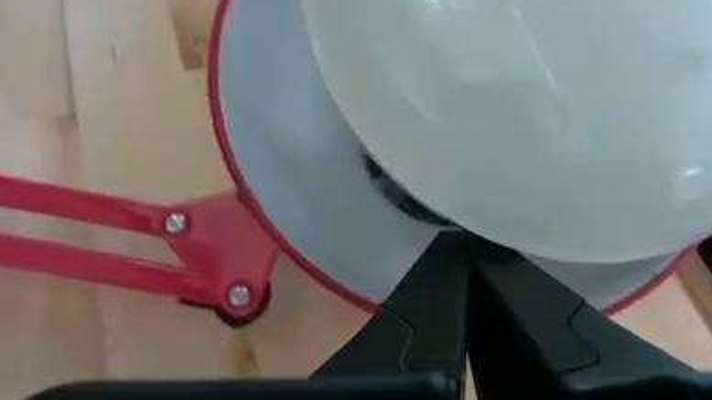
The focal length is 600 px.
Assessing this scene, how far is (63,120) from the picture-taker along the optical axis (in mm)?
266

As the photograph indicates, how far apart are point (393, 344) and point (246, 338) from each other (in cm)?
16.7

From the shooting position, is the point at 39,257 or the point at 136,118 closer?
the point at 39,257

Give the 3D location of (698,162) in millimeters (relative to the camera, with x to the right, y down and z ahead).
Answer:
(58, -6, 95)

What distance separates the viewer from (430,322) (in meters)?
0.07

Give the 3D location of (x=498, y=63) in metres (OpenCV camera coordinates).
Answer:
(0.023, -0.022, 0.093)

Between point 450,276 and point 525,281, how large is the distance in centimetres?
1.1

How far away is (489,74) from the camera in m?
0.09

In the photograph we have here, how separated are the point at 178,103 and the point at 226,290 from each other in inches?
4.24

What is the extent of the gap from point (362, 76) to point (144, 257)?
0.540 feet

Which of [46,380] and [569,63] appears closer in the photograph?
[569,63]

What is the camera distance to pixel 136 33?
297 millimetres

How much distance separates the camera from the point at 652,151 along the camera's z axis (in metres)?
0.09

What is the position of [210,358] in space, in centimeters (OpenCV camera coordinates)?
(-5.0, 5.5, 22.0)

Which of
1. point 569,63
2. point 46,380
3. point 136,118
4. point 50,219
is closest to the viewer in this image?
point 569,63

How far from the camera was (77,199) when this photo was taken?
0.752ft

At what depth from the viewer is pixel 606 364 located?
6.0cm

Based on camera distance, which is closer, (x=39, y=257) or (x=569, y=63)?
(x=569, y=63)

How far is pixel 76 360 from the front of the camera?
0.707 ft

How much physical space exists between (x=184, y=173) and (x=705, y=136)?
0.687 feet

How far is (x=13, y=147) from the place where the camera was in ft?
0.84

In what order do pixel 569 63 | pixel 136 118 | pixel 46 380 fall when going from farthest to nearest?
pixel 136 118, pixel 46 380, pixel 569 63

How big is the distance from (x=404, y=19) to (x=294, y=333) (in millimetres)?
156
